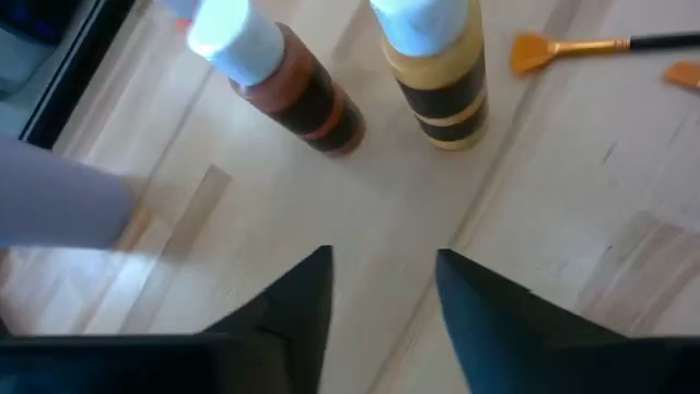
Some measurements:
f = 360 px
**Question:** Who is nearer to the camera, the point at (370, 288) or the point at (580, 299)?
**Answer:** the point at (580, 299)

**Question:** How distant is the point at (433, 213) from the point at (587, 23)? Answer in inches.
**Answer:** 4.6 inches

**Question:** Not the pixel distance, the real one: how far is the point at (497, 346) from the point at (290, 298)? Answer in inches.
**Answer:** 1.7 inches

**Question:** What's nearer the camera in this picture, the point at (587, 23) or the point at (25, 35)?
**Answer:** the point at (587, 23)

